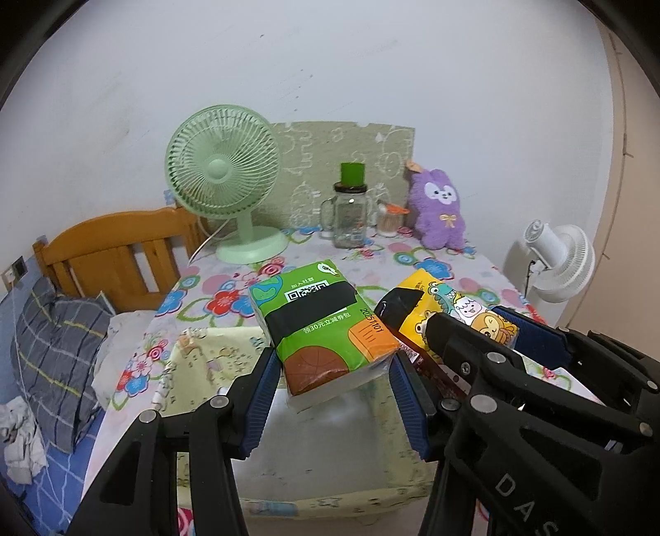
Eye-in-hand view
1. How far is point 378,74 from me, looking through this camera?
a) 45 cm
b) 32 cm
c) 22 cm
a)
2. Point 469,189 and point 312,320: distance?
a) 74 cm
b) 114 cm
a)
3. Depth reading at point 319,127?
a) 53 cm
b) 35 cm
a)
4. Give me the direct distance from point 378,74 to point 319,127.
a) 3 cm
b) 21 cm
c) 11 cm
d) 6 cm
b)
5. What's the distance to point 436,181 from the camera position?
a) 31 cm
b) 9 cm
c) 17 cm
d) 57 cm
d)
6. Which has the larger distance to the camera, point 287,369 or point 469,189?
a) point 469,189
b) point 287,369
a)
